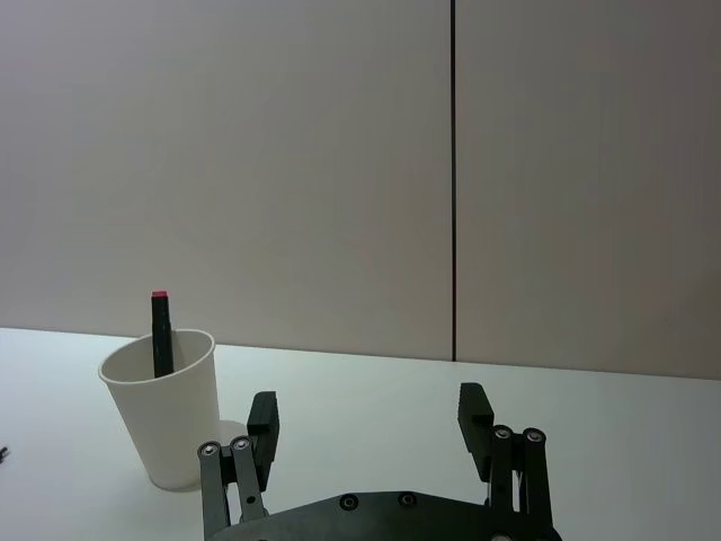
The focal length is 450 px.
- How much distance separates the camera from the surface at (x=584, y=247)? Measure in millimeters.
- 436 mm
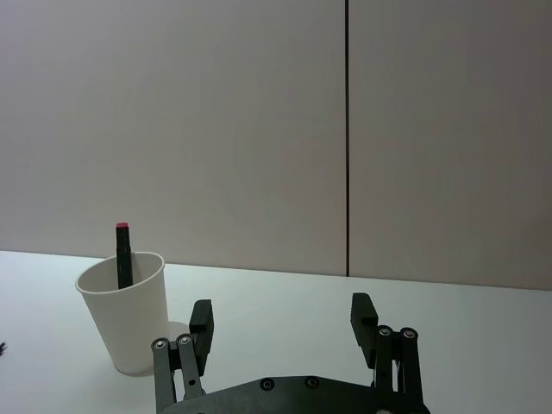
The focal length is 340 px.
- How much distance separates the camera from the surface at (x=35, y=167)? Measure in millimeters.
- 598 mm
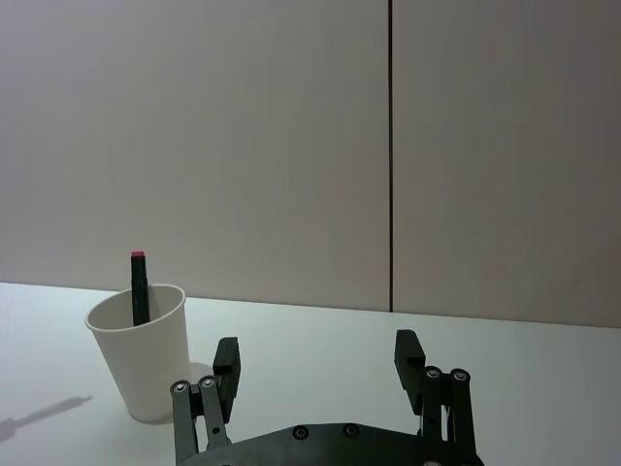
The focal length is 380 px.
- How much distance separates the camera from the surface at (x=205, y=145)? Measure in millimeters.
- 505 mm
